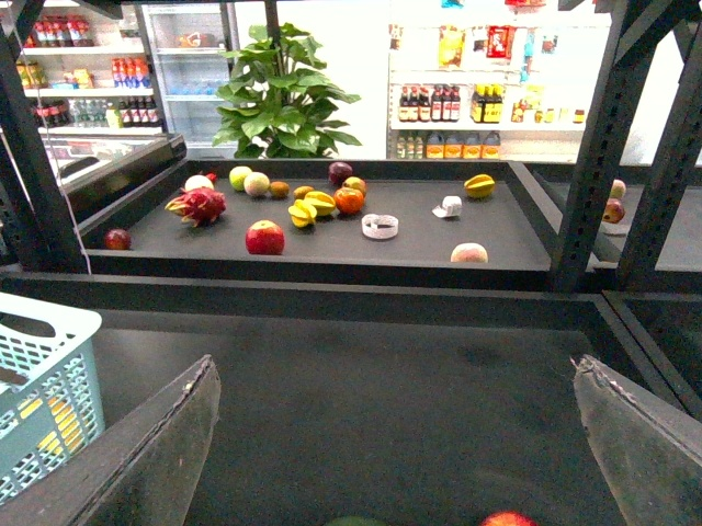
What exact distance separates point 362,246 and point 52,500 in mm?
1038

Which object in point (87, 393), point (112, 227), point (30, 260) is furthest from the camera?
point (112, 227)

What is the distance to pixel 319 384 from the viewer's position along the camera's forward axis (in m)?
0.69

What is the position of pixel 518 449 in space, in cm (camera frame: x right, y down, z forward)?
(22.3, 24.4, 58.2)

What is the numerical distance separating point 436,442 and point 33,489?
596mm

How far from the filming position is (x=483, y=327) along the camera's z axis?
2.609 feet

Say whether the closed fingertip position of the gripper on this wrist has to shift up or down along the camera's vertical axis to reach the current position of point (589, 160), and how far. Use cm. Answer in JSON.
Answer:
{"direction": "up", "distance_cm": 19.2}

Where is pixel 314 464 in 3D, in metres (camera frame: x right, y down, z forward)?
(-0.049, 0.258, 0.572)

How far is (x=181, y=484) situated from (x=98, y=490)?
0.077ft

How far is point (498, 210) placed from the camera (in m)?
1.26

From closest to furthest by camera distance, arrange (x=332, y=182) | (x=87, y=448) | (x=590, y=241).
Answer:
(x=87, y=448)
(x=590, y=241)
(x=332, y=182)

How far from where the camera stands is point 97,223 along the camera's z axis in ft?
3.50

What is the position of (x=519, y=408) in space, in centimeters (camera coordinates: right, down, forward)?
(24.6, 20.6, 63.9)

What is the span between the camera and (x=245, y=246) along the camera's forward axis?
1099mm

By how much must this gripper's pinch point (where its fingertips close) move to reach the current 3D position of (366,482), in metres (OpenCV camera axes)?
(0.011, 0.249, 0.448)

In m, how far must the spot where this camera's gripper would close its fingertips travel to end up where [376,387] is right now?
0.60

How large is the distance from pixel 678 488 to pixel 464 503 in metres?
0.52

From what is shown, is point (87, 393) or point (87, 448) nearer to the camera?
point (87, 448)

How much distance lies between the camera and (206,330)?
808 mm

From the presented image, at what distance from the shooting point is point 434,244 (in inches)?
42.82

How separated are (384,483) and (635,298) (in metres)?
0.56

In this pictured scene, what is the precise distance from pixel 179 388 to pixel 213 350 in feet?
2.36

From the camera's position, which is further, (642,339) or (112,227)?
(112,227)

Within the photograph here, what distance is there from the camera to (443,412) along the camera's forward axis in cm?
63.8

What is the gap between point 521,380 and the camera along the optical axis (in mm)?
683

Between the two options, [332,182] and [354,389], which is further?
[332,182]

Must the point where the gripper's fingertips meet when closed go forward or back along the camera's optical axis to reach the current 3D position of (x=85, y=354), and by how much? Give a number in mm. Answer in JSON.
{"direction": "forward", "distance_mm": 372}
